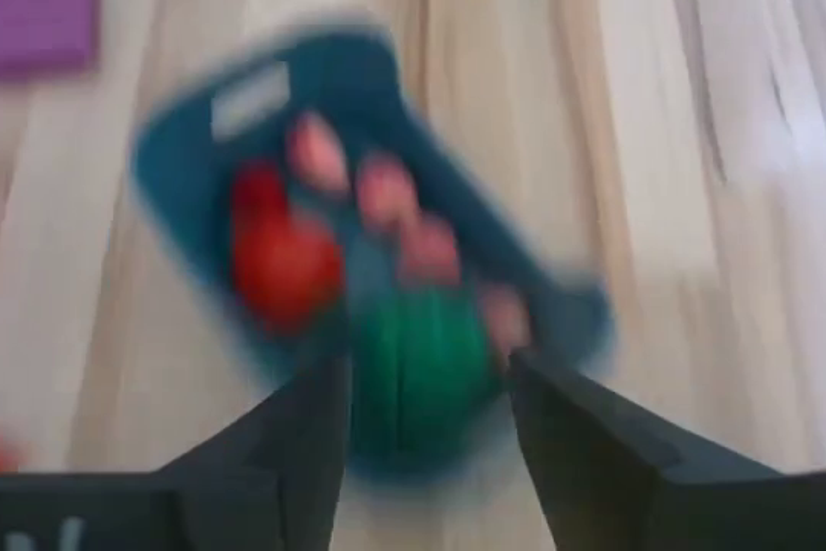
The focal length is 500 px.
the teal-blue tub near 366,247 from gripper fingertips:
9.1 centimetres
